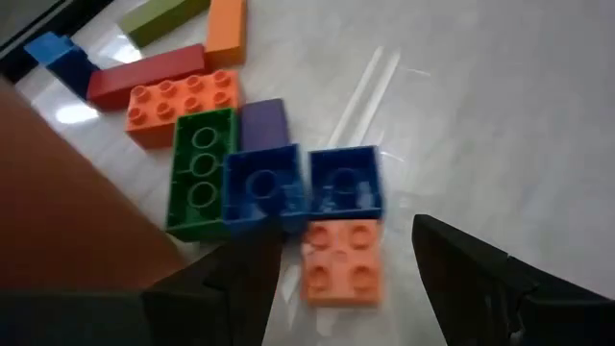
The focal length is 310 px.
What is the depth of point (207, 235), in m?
0.143
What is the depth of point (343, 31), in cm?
21.7
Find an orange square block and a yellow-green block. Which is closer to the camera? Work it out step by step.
Orange square block: at (340, 250), depth ≈ 12.5 cm
Yellow-green block: at (160, 14), depth ≈ 22.8 cm
Compare the depths: 12.5 < 22.8
Closer to the camera: orange square block
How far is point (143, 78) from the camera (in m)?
0.194
